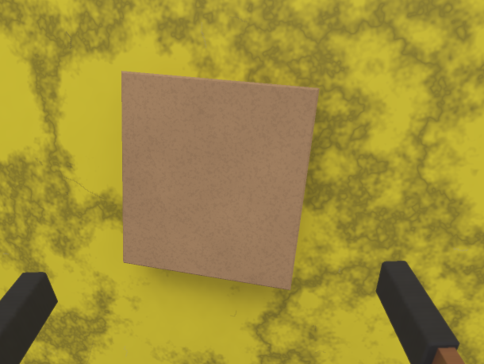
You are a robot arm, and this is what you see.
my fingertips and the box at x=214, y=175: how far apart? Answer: 5.2 centimeters
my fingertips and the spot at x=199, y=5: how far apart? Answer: 11.9 centimeters
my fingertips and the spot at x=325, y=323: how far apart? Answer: 10.1 centimeters
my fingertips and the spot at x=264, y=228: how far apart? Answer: 4.7 centimeters
